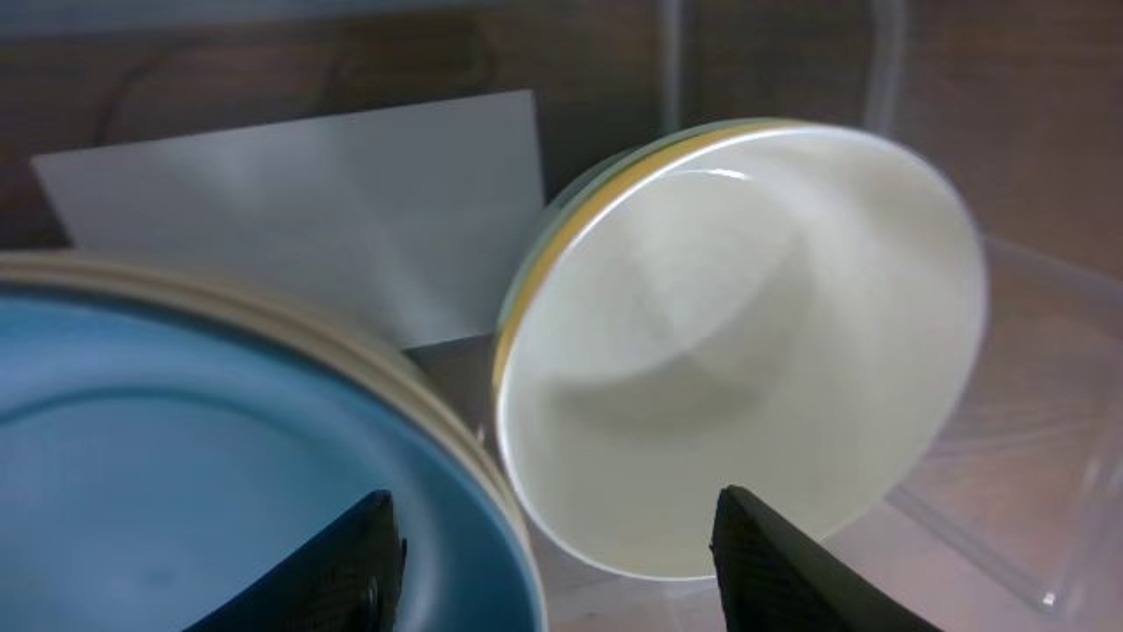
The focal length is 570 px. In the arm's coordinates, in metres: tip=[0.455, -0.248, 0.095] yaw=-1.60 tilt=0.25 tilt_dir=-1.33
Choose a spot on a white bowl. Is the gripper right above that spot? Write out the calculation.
White bowl: at (781, 208)
Spot straight below the gripper: (517, 396)
Offset right in the picture ≈ 0.082 m
Offset up in the picture ≈ 0.035 m
Picture right, in the arm's axes = (cos(yaw), sin(yaw)) = (cos(-1.60), sin(-1.60)) = (-0.029, -1.000)
Picture up, in the arm's axes = (-sin(yaw), cos(yaw)) = (1.000, -0.029)
Move = offset right × picture right + offset up × picture up = 0.082 × (-0.029, -1.000) + 0.035 × (1.000, -0.029) = (0.033, -0.083) m
Goal = tip + move = (0.455, -0.248) + (0.033, -0.083) = (0.488, -0.331) m
Length of the move = √(0.033² + (-0.083)²) = 0.089 m
Lined up (within 0.02 m)? 0.089 ≥ 0.02, so no
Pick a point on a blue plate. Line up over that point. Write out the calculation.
Blue plate: at (193, 446)
Spot straight below the gripper: (517, 396)
Offset right in the picture ≈ -0.083 m
Offset up in the picture ≈ -0.024 m
Picture right, in the arm's axes = (cos(yaw), sin(yaw)) = (cos(-1.60), sin(-1.60)) = (-0.029, -1.000)
Picture up, in the arm's axes = (-sin(yaw), cos(yaw)) = (1.000, -0.029)
Move = offset right × picture right + offset up × picture up = -0.083 × (-0.029, -1.000) + (-0.024) × (1.000, -0.029) = (-0.022, 0.084) m
Goal = tip + move = (0.455, -0.248) + (-0.022, 0.084) = (0.433, -0.164) m
Length of the move = √((-0.022)² + 0.084²) = 0.087 m
Already lined up (within 0.02 m)? 0.087 ≥ 0.02, so no
